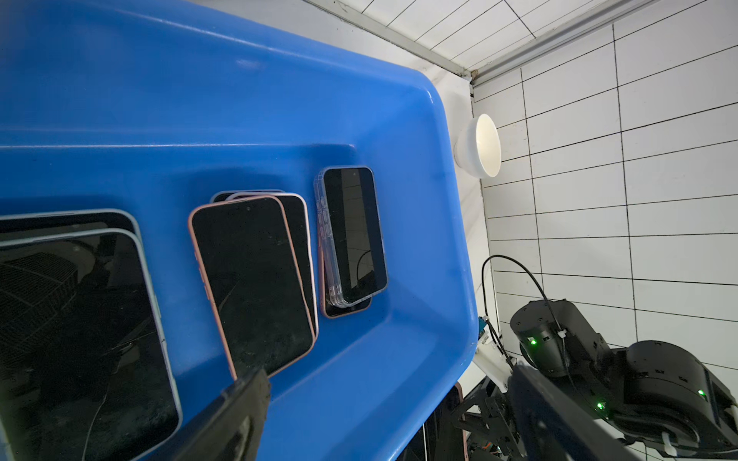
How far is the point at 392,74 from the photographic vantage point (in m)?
0.231

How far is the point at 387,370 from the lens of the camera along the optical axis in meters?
0.297

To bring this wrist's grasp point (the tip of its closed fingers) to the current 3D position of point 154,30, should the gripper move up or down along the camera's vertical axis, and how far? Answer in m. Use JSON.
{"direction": "up", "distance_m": 0.136}

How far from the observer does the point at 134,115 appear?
0.168 metres

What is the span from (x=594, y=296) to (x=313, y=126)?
0.670 metres

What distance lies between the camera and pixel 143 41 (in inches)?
4.76

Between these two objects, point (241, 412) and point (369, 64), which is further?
point (369, 64)

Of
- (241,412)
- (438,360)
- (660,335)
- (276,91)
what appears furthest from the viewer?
(660,335)

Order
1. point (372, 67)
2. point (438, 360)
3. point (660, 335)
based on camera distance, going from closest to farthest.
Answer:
1. point (372, 67)
2. point (438, 360)
3. point (660, 335)

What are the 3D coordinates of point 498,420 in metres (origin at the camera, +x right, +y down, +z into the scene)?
(0.144, 0.213, 0.310)

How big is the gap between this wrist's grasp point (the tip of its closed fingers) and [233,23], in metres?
0.176

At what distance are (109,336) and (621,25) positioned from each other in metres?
0.828

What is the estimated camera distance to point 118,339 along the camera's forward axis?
0.172 m

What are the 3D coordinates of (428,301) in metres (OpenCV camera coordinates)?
(0.064, 0.085, 0.333)

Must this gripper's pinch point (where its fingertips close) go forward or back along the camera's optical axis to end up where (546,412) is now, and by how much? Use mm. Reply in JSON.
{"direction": "back", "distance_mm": 21}

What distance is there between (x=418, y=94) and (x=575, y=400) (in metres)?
0.327

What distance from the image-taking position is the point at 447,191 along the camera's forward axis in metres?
0.291

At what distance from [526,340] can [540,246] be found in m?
0.433

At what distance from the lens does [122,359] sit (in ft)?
0.566

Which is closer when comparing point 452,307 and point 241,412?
point 241,412

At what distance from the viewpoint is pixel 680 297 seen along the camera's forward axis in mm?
481

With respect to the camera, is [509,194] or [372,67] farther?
[509,194]

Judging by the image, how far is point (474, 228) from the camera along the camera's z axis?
25.09 inches

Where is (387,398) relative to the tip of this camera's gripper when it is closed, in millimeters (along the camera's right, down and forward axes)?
(9, 111, 169)

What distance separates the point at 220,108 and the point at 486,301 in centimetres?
62.9

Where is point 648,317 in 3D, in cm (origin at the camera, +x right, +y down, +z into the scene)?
(54.0, 16.3, 51.6)

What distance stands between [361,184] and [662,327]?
64.6 cm
